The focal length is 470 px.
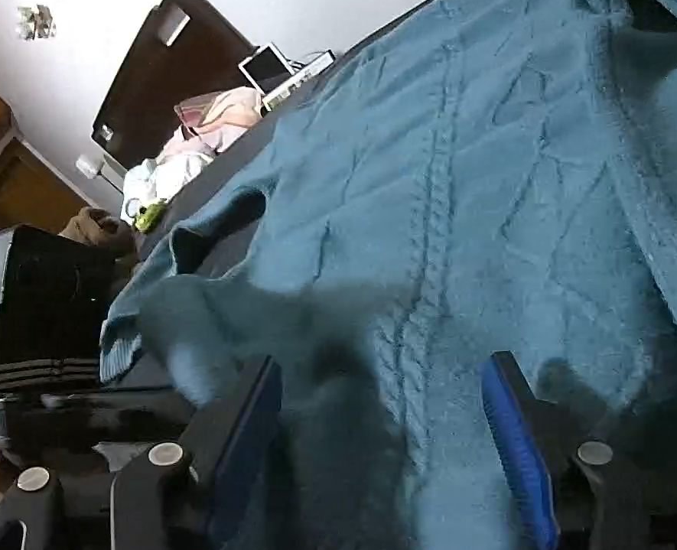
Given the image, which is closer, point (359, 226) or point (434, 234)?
point (434, 234)

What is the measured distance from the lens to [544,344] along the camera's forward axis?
13.5 centimetres

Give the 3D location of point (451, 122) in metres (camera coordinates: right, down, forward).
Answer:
(0.066, -0.090, 0.261)

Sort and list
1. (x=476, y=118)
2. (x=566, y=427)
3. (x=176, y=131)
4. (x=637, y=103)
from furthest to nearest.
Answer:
(x=176, y=131) > (x=476, y=118) > (x=637, y=103) > (x=566, y=427)

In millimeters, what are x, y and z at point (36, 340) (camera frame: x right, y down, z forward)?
(-140, 33, 183)

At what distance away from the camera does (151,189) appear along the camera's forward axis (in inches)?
73.24

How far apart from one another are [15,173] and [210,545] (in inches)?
184.37

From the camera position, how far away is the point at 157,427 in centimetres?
15.6

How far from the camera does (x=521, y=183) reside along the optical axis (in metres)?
0.183

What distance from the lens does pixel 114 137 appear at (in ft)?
8.047

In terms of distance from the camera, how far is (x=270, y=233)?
1.198ft

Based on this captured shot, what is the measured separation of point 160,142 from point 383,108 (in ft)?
7.178

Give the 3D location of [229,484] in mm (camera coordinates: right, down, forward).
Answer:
(-21, 39, 79)

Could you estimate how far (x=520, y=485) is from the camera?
0.261 feet

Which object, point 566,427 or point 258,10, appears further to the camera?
point 258,10

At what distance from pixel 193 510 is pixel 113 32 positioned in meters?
2.138

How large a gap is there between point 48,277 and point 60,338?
0.097ft

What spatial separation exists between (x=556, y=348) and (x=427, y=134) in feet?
0.602

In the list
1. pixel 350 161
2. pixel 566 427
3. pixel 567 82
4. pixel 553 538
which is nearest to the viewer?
pixel 553 538

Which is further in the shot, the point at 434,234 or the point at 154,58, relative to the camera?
the point at 154,58

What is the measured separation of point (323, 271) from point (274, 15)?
1270 mm

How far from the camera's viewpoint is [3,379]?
16.3 cm

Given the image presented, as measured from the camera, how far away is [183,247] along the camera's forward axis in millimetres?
499
